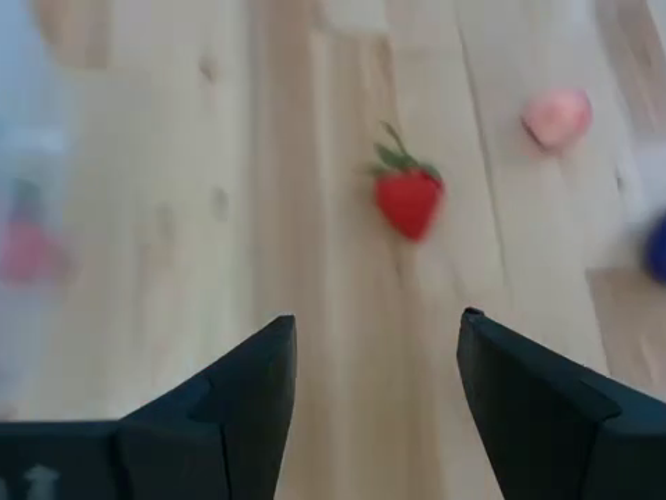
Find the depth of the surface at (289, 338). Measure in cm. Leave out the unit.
9.2

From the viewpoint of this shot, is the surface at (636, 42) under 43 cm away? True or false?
true

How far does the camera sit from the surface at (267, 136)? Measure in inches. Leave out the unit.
9.1

